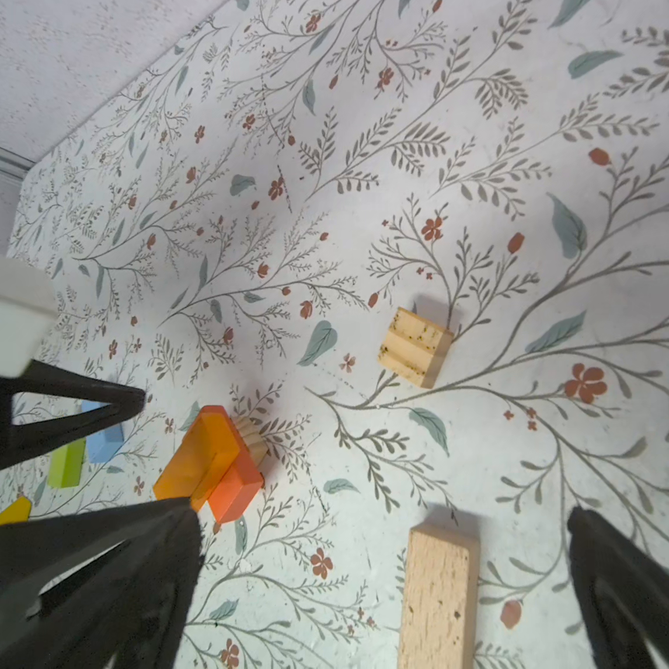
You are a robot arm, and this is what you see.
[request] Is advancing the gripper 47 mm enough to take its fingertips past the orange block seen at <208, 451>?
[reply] No
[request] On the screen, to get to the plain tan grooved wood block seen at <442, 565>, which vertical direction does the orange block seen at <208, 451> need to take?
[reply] Down
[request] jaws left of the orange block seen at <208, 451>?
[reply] No
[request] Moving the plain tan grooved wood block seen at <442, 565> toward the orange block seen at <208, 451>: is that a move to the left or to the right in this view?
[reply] Left
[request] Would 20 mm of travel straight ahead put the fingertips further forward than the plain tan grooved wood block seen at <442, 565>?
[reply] No
